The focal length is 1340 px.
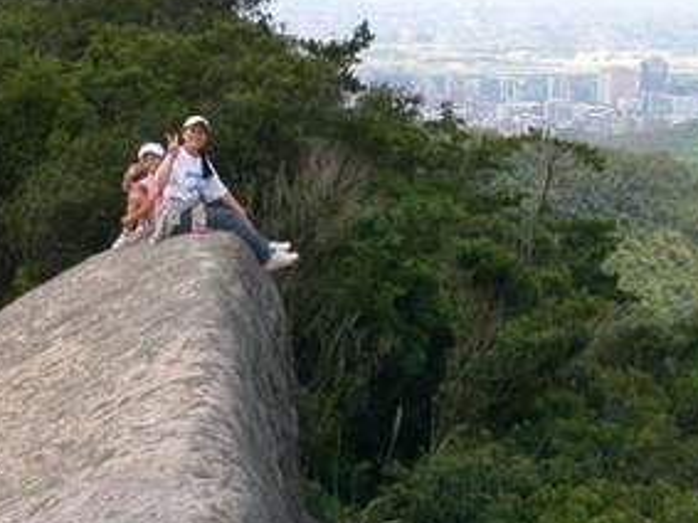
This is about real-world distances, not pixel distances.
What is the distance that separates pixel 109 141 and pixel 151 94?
2.86m

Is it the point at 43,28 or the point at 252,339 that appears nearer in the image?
the point at 252,339

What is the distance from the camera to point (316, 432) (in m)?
11.5

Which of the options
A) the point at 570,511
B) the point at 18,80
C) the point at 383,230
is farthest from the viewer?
the point at 18,80

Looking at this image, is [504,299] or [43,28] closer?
[504,299]

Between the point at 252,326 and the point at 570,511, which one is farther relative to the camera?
the point at 570,511

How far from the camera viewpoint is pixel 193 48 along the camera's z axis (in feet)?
61.3

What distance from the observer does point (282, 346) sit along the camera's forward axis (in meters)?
7.68

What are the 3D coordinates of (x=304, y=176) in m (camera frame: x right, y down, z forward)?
(-0.44, -0.85, 13.37)

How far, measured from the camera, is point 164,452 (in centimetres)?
453

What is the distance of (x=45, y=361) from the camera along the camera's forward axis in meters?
6.15

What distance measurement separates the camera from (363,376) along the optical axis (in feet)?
41.9

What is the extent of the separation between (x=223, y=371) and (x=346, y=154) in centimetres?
1087

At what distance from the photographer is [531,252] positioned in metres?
22.0

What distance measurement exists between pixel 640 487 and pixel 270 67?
7.34 m

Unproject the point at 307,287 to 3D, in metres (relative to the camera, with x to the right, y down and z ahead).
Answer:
(-0.39, 0.24, 12.42)

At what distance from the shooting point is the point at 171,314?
6.16m

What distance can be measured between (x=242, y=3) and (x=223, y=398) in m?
29.8

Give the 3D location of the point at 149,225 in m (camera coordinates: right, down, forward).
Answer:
(-1.26, -0.22, 8.43)

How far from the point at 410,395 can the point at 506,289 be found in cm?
362

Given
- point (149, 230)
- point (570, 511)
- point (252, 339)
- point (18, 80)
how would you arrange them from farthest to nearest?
point (18, 80) > point (570, 511) > point (149, 230) > point (252, 339)

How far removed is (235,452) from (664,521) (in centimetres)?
637

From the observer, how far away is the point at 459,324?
1566 cm
